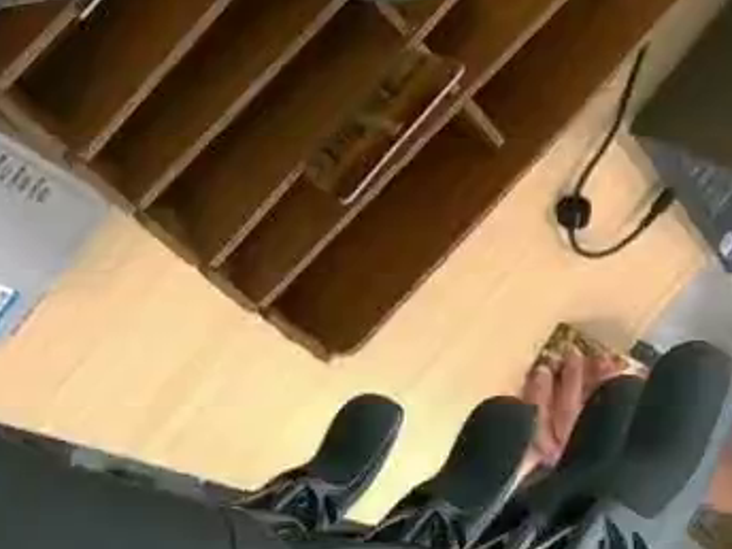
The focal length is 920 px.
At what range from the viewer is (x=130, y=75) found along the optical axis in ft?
0.971

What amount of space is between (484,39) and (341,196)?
0.075 metres

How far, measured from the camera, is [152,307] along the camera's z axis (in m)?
0.449

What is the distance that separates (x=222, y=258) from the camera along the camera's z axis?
32.1 centimetres

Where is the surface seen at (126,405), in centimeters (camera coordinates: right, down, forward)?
(-11.6, 6.5, 47.2)

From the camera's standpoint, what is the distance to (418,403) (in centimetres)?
60.7

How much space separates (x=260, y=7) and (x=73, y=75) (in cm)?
6.2

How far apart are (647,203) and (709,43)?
0.411 feet

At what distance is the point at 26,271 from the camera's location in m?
0.383

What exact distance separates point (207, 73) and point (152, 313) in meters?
0.169

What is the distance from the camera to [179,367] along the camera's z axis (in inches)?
18.85

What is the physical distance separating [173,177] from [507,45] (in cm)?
12.5

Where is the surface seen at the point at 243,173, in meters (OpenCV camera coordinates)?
(-0.040, -0.034, 0.326)

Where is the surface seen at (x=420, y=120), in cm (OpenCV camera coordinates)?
(1.8, -4.9, 30.1)

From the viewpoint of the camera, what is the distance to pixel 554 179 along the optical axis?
55.6 centimetres

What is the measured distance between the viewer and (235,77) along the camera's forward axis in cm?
30.6

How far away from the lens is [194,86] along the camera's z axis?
0.314 meters

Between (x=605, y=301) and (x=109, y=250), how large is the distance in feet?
1.254
